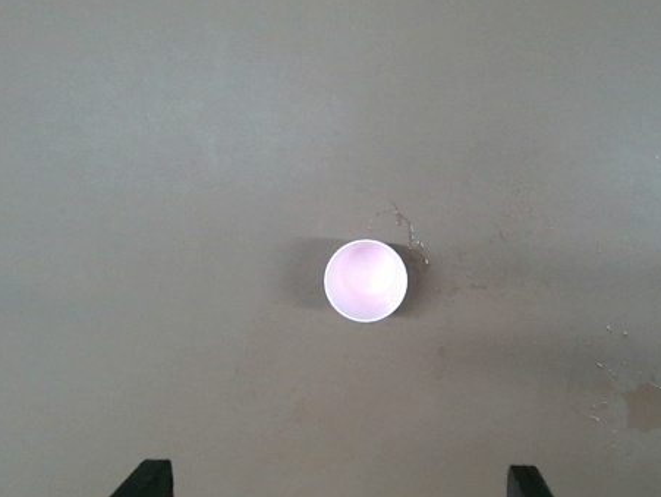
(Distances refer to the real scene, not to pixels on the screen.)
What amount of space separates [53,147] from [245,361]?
0.306 metres

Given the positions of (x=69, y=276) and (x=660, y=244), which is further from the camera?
(x=69, y=276)

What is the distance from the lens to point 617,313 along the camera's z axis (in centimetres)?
57.9

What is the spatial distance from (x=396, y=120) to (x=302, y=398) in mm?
317

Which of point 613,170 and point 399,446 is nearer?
point 613,170

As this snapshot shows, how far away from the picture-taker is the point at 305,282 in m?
0.616

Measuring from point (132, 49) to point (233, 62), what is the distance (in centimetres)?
10.6

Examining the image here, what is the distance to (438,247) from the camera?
595mm

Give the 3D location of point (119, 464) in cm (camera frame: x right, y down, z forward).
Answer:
(-24.4, 25.1, 66.5)

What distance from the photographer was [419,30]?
1.886 feet

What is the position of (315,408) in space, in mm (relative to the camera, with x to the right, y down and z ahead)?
(-16, 179, 630)

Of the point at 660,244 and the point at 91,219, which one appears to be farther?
the point at 91,219

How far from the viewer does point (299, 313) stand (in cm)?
62.1

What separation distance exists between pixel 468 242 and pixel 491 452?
238mm

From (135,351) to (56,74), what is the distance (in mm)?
304

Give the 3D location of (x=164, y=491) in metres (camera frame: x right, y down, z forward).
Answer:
(-0.043, 0.063, 0.147)

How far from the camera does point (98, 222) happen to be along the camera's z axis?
0.635 metres

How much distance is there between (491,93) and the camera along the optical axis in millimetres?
572

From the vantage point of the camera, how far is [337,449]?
2.076 ft

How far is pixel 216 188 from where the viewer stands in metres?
0.617

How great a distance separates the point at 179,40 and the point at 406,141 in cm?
25.4
